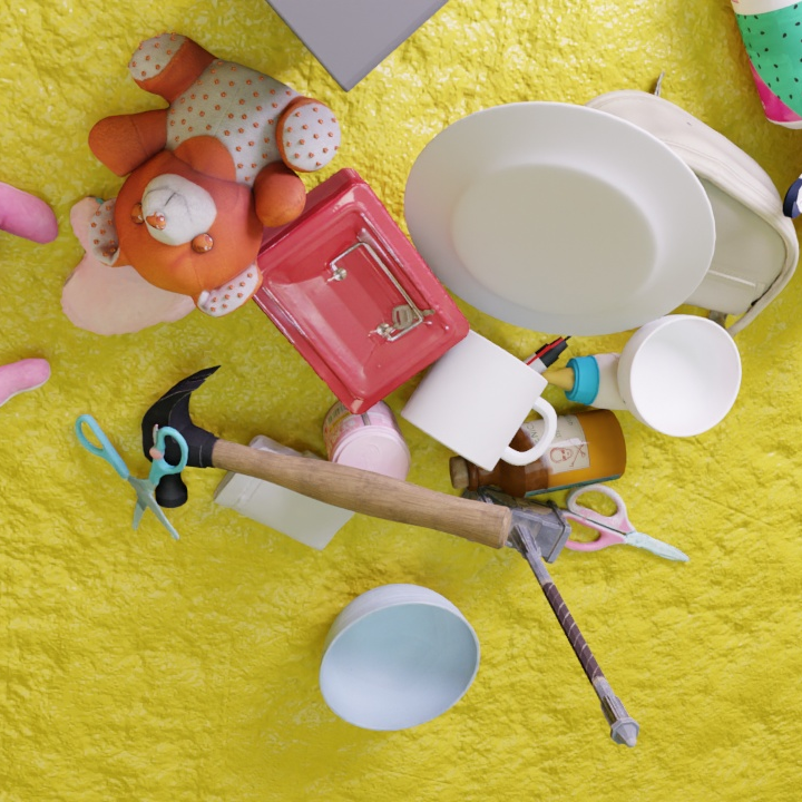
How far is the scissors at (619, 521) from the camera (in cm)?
103.1
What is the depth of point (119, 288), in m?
0.745
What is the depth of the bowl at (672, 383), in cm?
88.2
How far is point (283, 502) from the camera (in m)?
0.887
